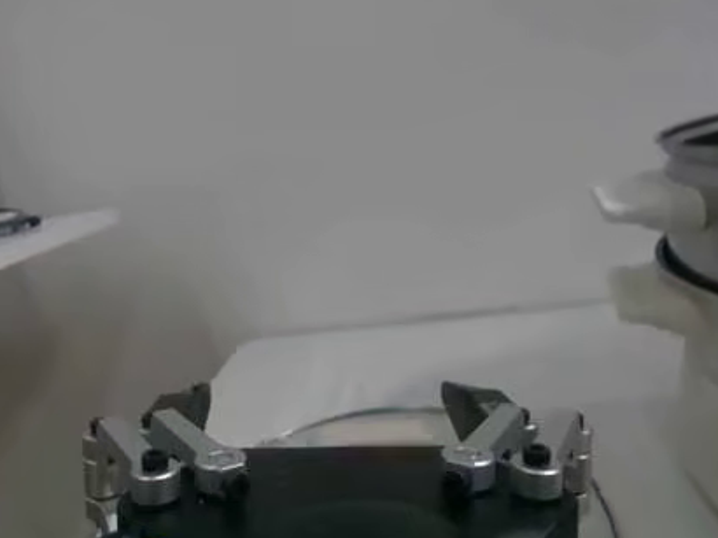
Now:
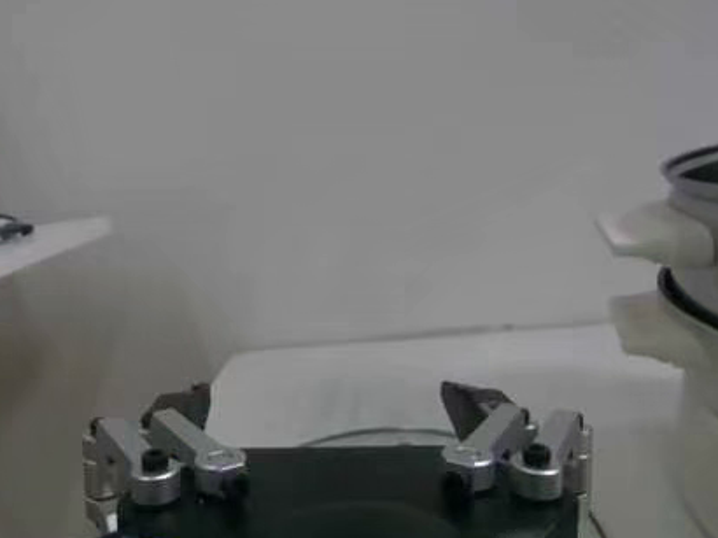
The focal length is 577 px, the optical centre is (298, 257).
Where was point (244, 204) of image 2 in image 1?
[248, 193]
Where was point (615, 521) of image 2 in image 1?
[619, 491]
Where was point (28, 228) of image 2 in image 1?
[36, 220]
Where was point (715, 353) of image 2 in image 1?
[712, 316]
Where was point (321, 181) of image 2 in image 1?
[324, 168]
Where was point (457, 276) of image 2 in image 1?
[463, 259]
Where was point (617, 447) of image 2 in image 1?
[622, 422]
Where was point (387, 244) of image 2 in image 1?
[392, 229]
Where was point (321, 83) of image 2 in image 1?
[322, 70]
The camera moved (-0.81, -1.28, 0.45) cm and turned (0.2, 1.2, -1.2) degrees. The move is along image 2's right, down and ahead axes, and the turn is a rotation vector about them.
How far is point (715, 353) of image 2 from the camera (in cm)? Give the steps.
Match in image 1: (712, 316)
Lens distortion: small
With the camera's turn undone = (712, 316) rotated by (-0.2, -1.2, 1.2) degrees = (693, 326)
Parallax in y = 326 - 353 = -27 px
Pixels from centre = 326 - 257 = 69 px
Depth = (focal length * move down - pixels from centre * move ahead) / parallax = (577 * (-1.28) - 69 * 0.45) / (-27) = (-738.56 - 31.05) / (-27) = -769.61 / (-27) = 28.5 cm
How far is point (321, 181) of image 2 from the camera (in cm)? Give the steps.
Match in image 1: (324, 168)
Lens distortion: small
With the camera's turn undone = (324, 168) rotated by (-0.2, -1.2, 1.2) degrees = (314, 171)
Parallax in y = 171 - 181 = -10 px
Pixels from centre = 171 - 257 = -86 px
Depth = (focal length * move down - pixels from centre * move ahead) / parallax = (577 * (-1.28) - (-86) * 0.45) / (-10) = (-738.56 - (-38.7)) / (-10) = -699.86 / (-10) = 70.0 cm
